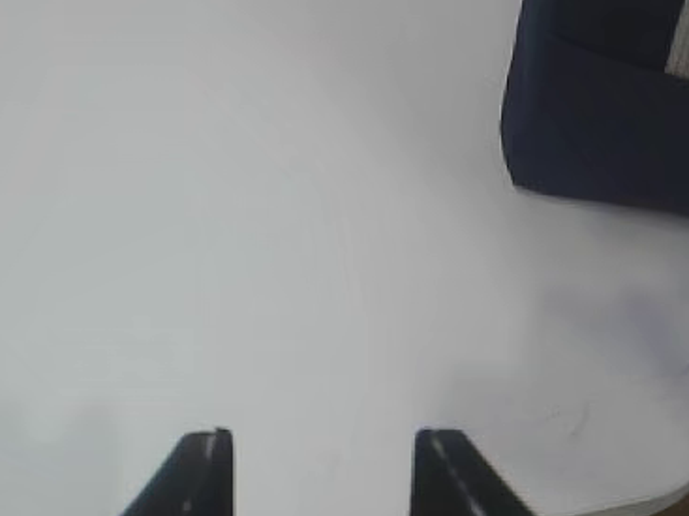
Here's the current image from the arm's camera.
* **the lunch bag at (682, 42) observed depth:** 33.2 centimeters
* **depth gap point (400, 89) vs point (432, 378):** 11.0 centimeters
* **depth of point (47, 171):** 44.1 centimeters
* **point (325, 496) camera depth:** 33.1 centimeters
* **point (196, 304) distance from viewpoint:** 38.7 centimeters
